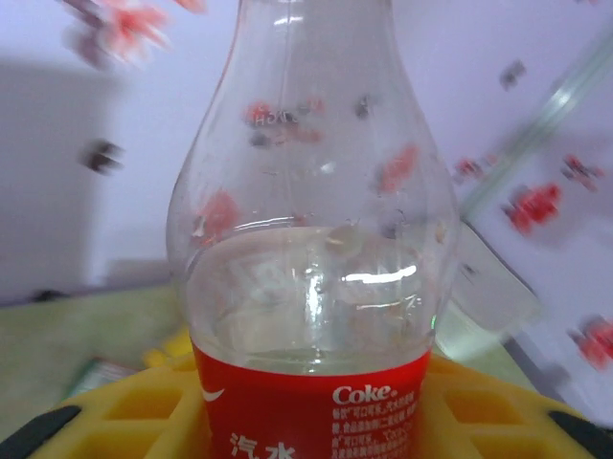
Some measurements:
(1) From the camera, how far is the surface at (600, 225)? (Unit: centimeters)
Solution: Close to 66.9 centimeters.
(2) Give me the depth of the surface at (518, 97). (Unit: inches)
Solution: Depth: 25.7 inches.
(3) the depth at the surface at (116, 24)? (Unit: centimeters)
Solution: Close to 31.4 centimeters.
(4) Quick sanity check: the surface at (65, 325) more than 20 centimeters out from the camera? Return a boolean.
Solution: true
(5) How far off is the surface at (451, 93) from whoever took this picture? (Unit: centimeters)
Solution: The surface at (451, 93) sits about 56.7 centimeters away.
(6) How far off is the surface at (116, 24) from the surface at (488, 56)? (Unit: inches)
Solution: Somewhere around 19.2 inches.
